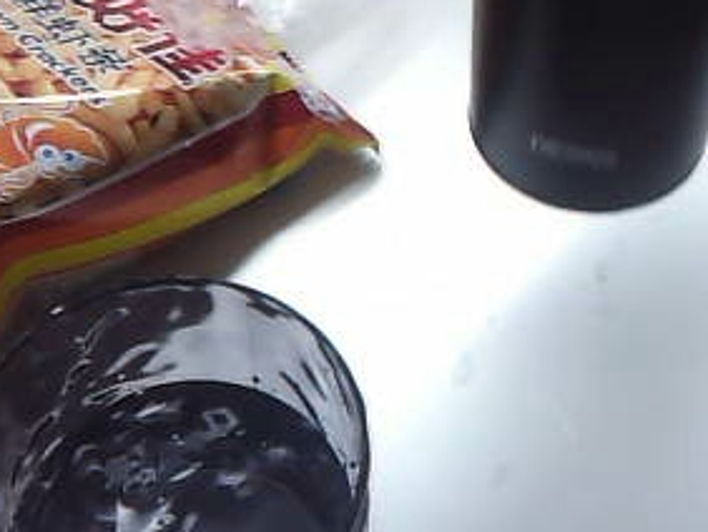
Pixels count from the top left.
**depth from camera for the spot at (151,493)**
283 millimeters.

**Is the separation between the spot at (287,498) and the camera under 150 millimeters?**
No.

**Does the spot at (480,480) fall at a range of less than 100 millimeters from the camera?**
No.

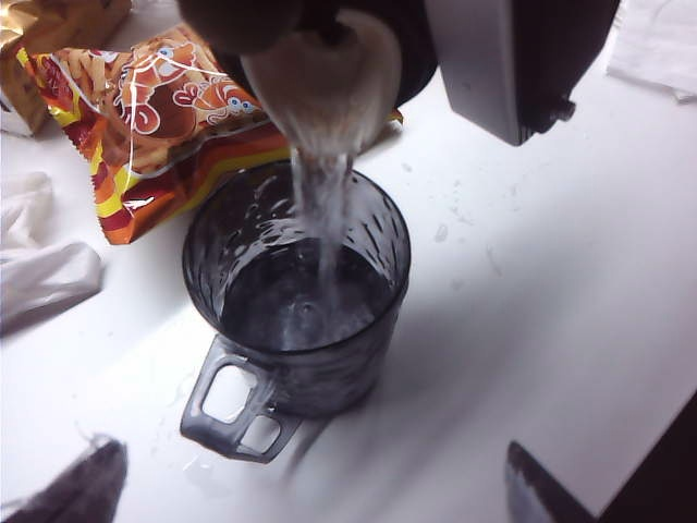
**depth from camera for the spot at (462,224)**
286 millimeters.

**Is the separation between the spot at (13,278) and the camera under 130 millimeters?**
No.

**Does the spot at (277,418) fall at a range of less than 400 millimeters from the camera?**
Yes.

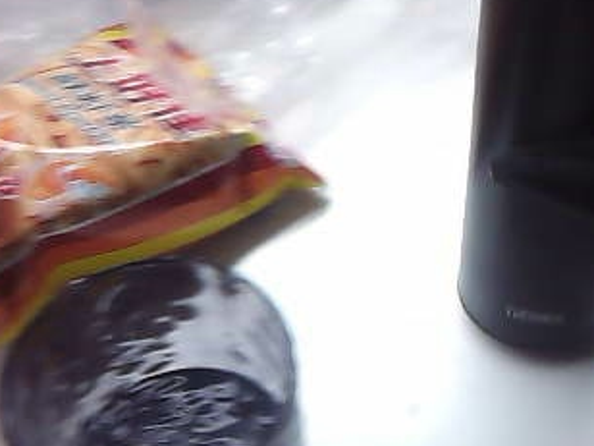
**depth from camera for the spot at (292,78)**
465 millimeters.

**Is the separation between the spot at (24,22) and the camera under 700 millimeters?**
Yes.

**Does the spot at (234,39) fall at a range of less than 200 millimeters from the camera?**
No.

